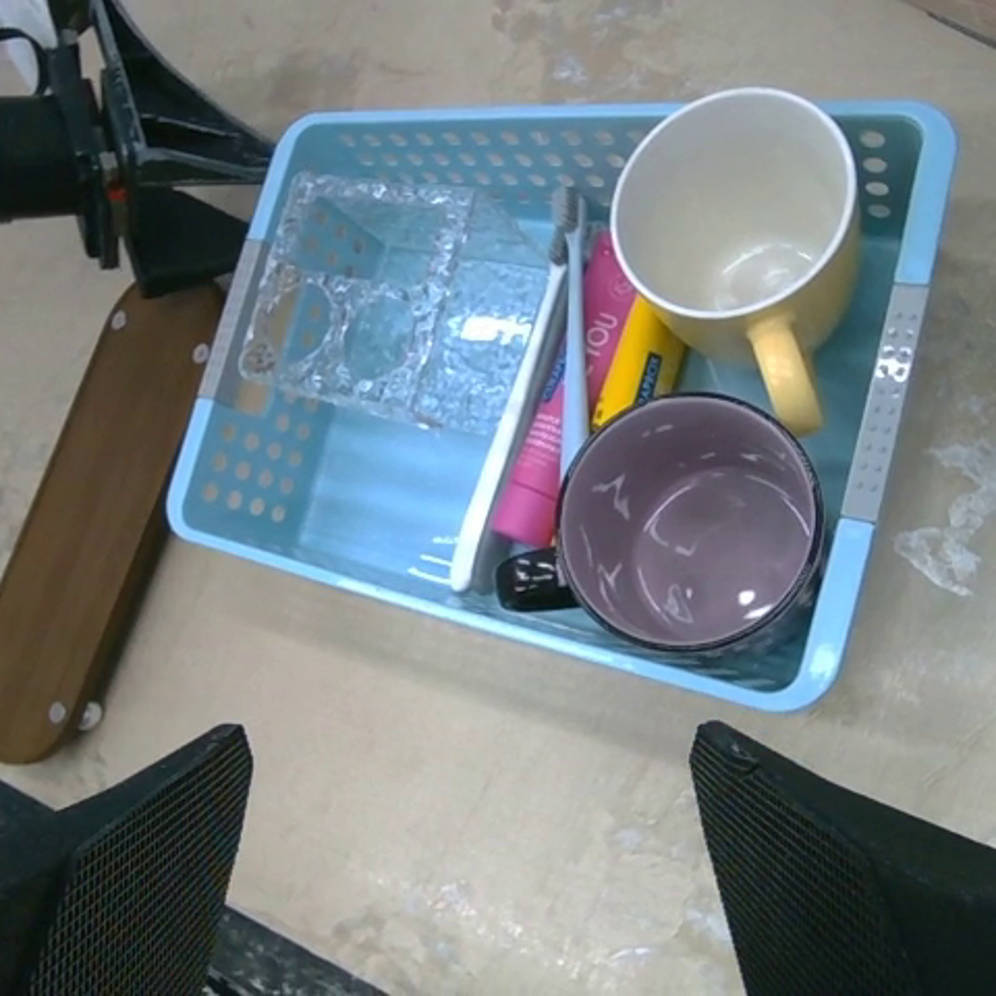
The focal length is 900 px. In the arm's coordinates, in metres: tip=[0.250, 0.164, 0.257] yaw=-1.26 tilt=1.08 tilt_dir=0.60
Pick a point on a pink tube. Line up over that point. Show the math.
Pink tube: at (532, 488)
Spot straight below the gripper: (763, 748)
Error right in the image: about -0.082 m
Error up in the image: about 0.110 m
Image right, in the arm's axes = (cos(yaw), sin(yaw)) = (cos(-1.26), sin(-1.26)) = (0.306, -0.952)
Image up, in the arm's axes = (-sin(yaw), cos(yaw)) = (0.952, 0.306)
Move = error right * image right + error up * image up = -0.082 * (0.306, -0.952) + 0.110 * (0.952, 0.306) = (0.080, 0.112) m
New position = tip + move = (0.250, 0.164) + (0.080, 0.112) = (0.330, 0.276) m
Distance to move = sqrt(0.080^2 + 0.112^2) = 0.138 m
Lined up to begin with (within 0.02 m)? 0.138 >= 0.02, so no
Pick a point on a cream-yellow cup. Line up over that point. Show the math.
Cream-yellow cup: at (735, 218)
Spot straight below the gripper: (763, 748)
Error right in the image: about 0.016 m, after correcting for the viewing angle (in raw pixels, the point is left of the landing spot)
Error up in the image: about 0.208 m
Image right, in the arm's axes = (cos(yaw), sin(yaw)) = (cos(-1.26), sin(-1.26)) = (0.306, -0.952)
Image up, in the arm's axes = (-sin(yaw), cos(yaw)) = (0.952, 0.306)
Move = error right * image right + error up * image up = 0.016 * (0.306, -0.952) + 0.208 * (0.952, 0.306) = (0.203, 0.048) m
New position = tip + move = (0.250, 0.164) + (0.203, 0.048) = (0.453, 0.212) m
Distance to move = sqrt(0.203^2 + 0.048^2) = 0.209 m
Lined up to begin with (within 0.02 m)? 0.209 >= 0.02, so no
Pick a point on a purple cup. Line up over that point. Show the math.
Purple cup: at (685, 559)
Spot straight below the gripper: (763, 748)
Error right in the image: about -0.014 m
Error up in the image: about 0.068 m
Image right, in the arm's axes = (cos(yaw), sin(yaw)) = (cos(-1.26), sin(-1.26)) = (0.306, -0.952)
Image up, in the arm's axes = (-sin(yaw), cos(yaw)) = (0.952, 0.306)
Move = error right * image right + error up * image up = -0.014 * (0.306, -0.952) + 0.068 * (0.952, 0.306) = (0.060, 0.034) m
New position = tip + move = (0.250, 0.164) + (0.060, 0.034) = (0.310, 0.198) m
Distance to move = sqrt(0.060^2 + 0.034^2) = 0.069 m
Lined up to begin with (within 0.02 m)? 0.069 >= 0.02, so no
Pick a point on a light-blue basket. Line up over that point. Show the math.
Light-blue basket: at (318, 488)
Spot straight below the gripper: (763, 748)
Error right in the image: about -0.218 m
Error up in the image: about 0.137 m
Image right, in the arm's axes = (cos(yaw), sin(yaw)) = (cos(-1.26), sin(-1.26)) = (0.306, -0.952)
Image up, in the arm's axes = (-sin(yaw), cos(yaw)) = (0.952, 0.306)
Move = error right * image right + error up * image up = -0.218 * (0.306, -0.952) + 0.137 * (0.952, 0.306) = (0.064, 0.249) m
New position = tip + move = (0.250, 0.164) + (0.064, 0.249) = (0.314, 0.413) m
Distance to move = sqrt(0.064^2 + 0.249^2) = 0.257 m
Lined up to begin with (within 0.02 m)? 0.257 >= 0.02, so no
